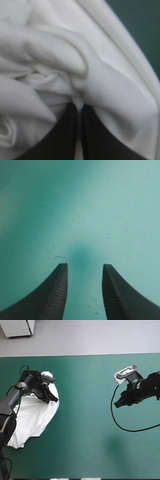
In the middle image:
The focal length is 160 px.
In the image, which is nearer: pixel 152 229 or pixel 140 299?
pixel 140 299

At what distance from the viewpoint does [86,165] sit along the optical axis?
33.9 centimetres

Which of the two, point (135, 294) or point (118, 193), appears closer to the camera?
point (135, 294)

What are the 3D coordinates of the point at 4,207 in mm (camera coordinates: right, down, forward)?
(-152, -65, 334)

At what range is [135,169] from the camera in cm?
33.9

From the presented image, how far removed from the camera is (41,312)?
65 millimetres

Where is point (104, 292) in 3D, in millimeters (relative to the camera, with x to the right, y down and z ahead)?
(17, 35, 112)

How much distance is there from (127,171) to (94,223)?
0.427 feet

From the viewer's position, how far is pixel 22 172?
33.8 cm

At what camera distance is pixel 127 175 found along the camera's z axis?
0.338m

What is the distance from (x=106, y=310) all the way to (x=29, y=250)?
0.828 feet

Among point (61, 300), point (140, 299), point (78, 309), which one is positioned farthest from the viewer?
point (78, 309)

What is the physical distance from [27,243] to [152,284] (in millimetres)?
259

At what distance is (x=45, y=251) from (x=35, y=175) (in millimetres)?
158

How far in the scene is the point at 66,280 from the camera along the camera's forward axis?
116mm

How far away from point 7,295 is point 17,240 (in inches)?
4.21

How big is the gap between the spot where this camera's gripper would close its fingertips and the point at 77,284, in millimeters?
212

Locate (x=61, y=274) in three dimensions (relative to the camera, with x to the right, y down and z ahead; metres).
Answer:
(-0.011, 0.021, 0.100)

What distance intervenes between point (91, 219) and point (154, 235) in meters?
0.132

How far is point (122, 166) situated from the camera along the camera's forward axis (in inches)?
13.36

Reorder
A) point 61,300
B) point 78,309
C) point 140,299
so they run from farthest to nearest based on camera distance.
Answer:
1. point 78,309
2. point 61,300
3. point 140,299

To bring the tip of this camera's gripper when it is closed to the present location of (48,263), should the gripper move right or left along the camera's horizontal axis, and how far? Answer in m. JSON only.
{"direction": "left", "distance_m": 0.066}

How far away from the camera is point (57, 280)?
9.3 centimetres

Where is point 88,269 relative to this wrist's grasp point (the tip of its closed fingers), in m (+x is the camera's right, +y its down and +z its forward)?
(0.012, 0.032, 0.205)

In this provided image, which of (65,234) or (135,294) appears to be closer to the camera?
(135,294)

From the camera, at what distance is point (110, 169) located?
1.112 ft

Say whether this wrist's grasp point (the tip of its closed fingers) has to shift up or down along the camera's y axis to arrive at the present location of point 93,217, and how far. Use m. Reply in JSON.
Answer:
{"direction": "up", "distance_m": 0.072}
